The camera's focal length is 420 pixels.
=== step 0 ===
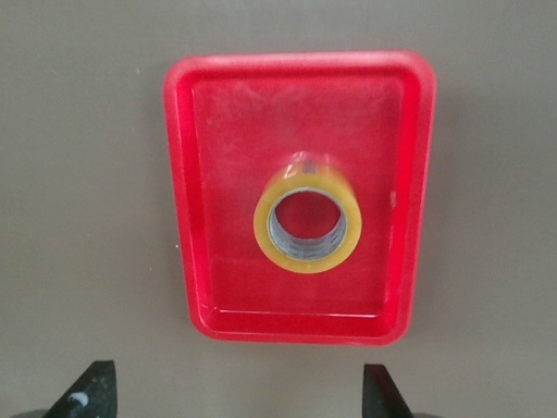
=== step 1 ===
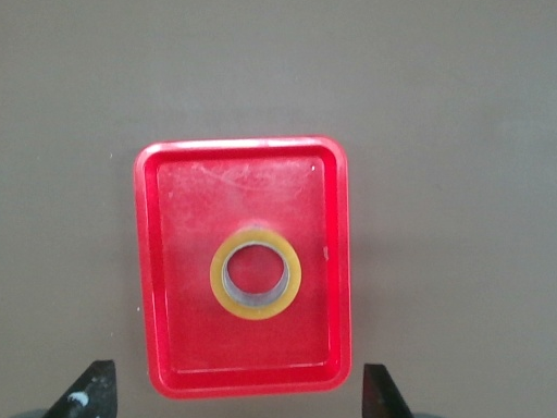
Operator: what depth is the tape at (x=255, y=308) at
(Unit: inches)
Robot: 20.3
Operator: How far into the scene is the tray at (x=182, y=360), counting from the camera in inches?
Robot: 22.3
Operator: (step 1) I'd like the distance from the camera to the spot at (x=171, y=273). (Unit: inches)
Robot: 22.0
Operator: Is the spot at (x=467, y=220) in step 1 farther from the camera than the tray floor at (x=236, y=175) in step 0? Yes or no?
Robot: Yes
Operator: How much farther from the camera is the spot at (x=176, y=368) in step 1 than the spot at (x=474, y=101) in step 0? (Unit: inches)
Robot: 5.3
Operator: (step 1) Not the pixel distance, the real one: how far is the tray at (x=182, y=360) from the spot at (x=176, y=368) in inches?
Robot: 0.5
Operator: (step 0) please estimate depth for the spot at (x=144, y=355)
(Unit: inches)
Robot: 22.9
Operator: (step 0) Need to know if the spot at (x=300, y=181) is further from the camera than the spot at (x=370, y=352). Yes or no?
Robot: No
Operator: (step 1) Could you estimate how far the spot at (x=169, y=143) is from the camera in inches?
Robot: 20.5
